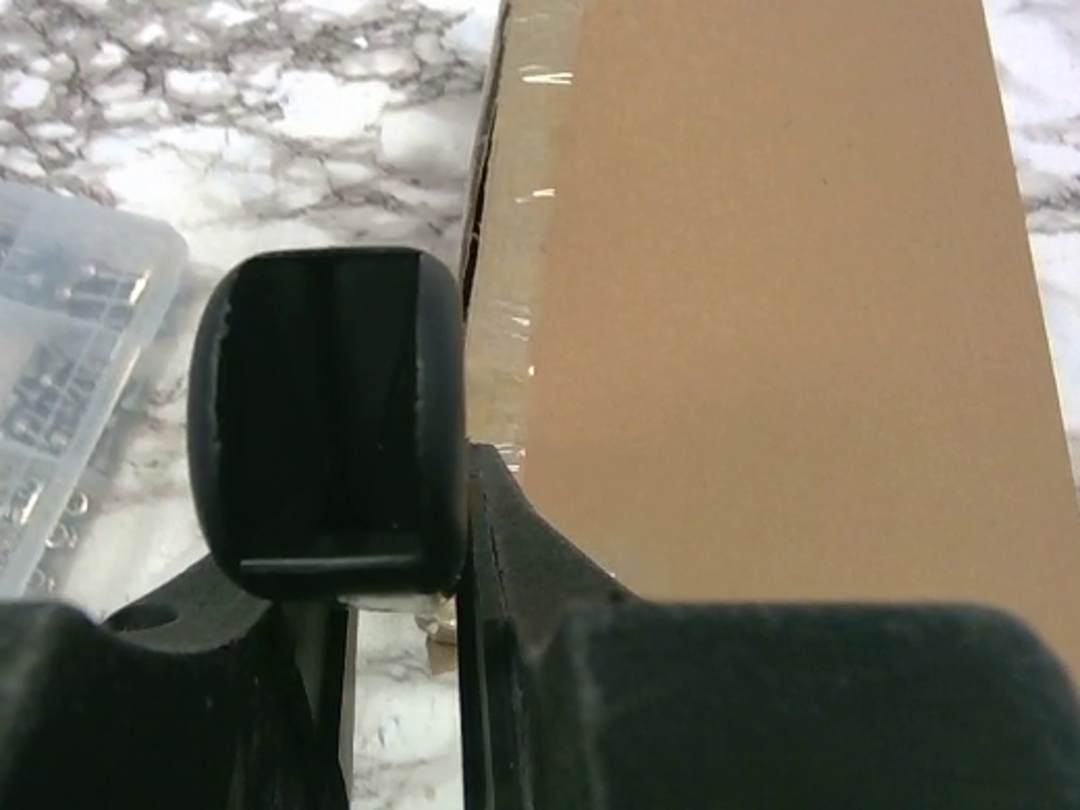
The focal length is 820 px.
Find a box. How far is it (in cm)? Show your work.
Position in the image: (761, 372)
Opposite edges: (463, 263), (1048, 355)
Span in pixels = sqrt((1048 - 463)^2 + (355 - 263)^2) = 592 px
Physical span ≈ 18.6 cm
Depth = focal length * physical span / span in pixels = 820 * 18.6 / 592 = 25.8 cm
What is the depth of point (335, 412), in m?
0.074
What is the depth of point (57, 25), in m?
0.428
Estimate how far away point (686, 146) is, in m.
0.277
